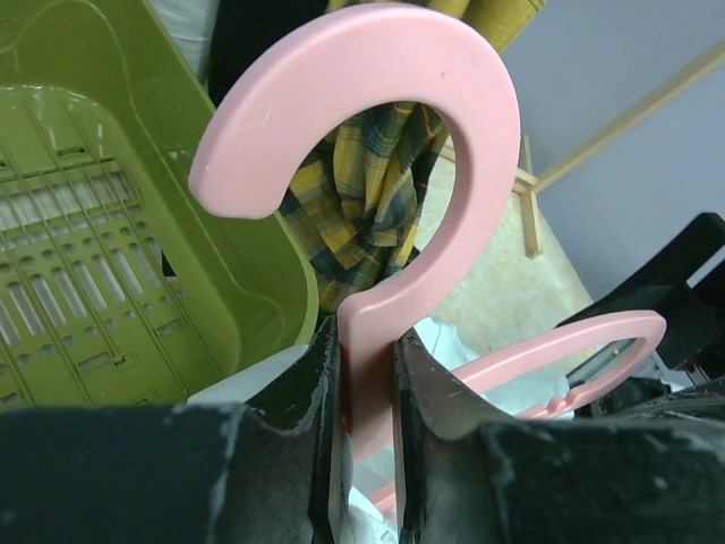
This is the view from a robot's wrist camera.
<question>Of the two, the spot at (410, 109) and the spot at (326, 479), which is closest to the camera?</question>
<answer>The spot at (326, 479)</answer>
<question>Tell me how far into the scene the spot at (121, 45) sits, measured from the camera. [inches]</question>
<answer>Approx. 15.4 in</answer>
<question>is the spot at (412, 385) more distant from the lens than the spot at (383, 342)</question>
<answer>No</answer>
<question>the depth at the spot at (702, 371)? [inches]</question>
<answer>Approx. 11.6 in</answer>
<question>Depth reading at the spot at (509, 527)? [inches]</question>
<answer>Approx. 1.2 in</answer>
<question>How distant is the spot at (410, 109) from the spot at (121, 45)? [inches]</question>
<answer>Approx. 11.3 in</answer>
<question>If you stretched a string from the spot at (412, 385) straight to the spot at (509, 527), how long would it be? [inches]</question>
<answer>Approx. 2.3 in</answer>
